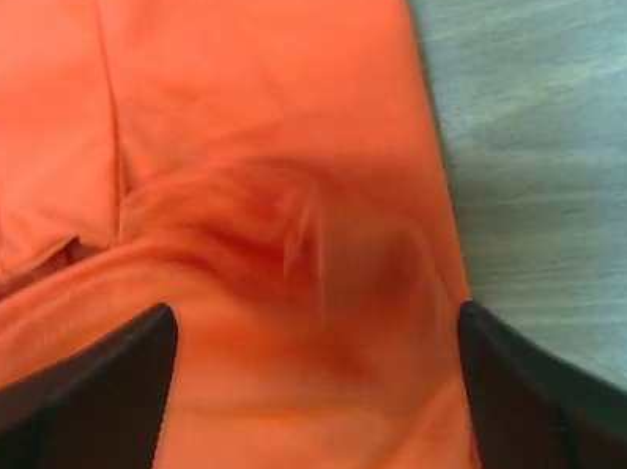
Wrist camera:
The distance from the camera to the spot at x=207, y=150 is 19.8 cm.
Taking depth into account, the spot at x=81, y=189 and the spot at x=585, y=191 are 15.6 cm apart.
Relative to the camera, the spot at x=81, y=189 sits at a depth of 20.3 cm.
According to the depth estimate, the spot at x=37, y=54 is 21.4 cm from the camera.
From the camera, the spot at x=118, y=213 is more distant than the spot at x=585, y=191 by 2.7 cm.
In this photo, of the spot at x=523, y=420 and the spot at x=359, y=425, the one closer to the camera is the spot at x=523, y=420.
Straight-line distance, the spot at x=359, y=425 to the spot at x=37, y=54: 16.4 cm.
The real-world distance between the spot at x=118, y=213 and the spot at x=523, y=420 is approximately 14.6 cm.
